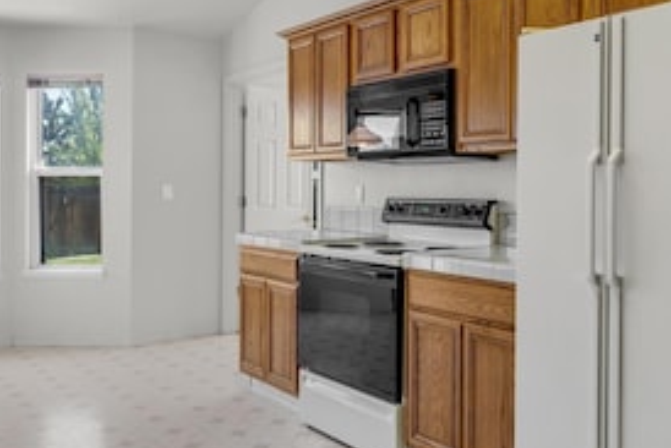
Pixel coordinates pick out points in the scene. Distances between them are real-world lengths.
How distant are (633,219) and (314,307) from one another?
1.96 meters

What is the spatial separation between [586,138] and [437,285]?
102 cm

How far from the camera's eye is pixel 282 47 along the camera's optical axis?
486 centimetres

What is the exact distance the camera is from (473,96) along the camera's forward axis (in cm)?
303

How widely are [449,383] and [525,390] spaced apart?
58cm

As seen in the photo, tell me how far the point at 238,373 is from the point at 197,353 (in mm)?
713

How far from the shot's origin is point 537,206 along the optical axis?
2125mm

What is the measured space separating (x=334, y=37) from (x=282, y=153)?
140 cm

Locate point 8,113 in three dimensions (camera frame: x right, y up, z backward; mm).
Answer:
(-2488, 867, -5402)

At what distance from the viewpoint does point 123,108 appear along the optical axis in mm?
5318

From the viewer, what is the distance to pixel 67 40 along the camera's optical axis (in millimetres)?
5354

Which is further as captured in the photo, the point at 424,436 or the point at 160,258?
the point at 160,258

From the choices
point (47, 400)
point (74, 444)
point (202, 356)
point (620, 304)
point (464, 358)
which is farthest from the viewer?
point (202, 356)

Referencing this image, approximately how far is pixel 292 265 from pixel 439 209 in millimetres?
870

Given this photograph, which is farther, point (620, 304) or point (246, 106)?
point (246, 106)

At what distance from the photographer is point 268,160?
5324mm

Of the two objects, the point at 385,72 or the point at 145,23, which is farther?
the point at 145,23

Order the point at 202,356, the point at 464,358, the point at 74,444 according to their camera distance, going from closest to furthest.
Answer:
the point at 464,358, the point at 74,444, the point at 202,356

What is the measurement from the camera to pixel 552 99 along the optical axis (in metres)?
2.06

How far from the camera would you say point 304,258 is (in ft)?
11.7

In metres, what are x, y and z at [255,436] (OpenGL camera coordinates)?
(-0.38, -1.05, -3.50)

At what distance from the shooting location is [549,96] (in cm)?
207

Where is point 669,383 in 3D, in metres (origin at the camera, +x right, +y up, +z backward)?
(0.90, -0.42, -1.78)
